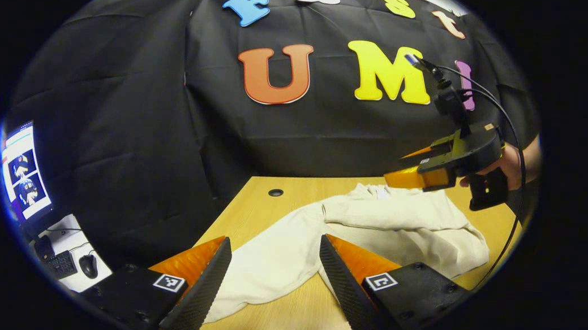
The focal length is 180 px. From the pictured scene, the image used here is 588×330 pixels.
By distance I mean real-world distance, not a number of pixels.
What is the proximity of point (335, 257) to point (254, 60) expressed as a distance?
2.516ft

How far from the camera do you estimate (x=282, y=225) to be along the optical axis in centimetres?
40.6

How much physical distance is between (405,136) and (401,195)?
0.30m

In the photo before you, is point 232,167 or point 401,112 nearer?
point 401,112

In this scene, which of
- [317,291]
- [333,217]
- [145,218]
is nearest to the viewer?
[317,291]

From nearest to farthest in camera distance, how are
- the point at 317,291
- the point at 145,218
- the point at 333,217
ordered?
the point at 317,291 < the point at 333,217 < the point at 145,218

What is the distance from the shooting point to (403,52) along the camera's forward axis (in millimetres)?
503

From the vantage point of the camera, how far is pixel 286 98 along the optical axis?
65.0 centimetres

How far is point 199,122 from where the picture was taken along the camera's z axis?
26.84 inches

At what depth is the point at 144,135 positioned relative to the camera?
0.51 meters

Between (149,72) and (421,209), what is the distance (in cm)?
107.7

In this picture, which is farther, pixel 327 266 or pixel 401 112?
pixel 401 112

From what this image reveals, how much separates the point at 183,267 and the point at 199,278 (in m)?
0.02

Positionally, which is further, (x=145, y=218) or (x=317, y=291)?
(x=145, y=218)

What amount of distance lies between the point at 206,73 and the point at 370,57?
67.1 centimetres

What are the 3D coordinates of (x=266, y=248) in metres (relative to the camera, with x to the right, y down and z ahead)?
(-0.054, 0.198, 0.335)

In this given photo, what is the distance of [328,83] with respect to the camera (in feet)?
2.02

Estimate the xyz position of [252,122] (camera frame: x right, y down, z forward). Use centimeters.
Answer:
(-16.5, -19.4, 68.8)

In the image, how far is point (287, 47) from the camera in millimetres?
579

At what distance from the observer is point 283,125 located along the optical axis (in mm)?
683

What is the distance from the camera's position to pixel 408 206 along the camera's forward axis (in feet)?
1.36

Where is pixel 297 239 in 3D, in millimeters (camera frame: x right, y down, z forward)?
(10, 181, 356)

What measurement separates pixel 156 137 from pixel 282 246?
0.64 metres
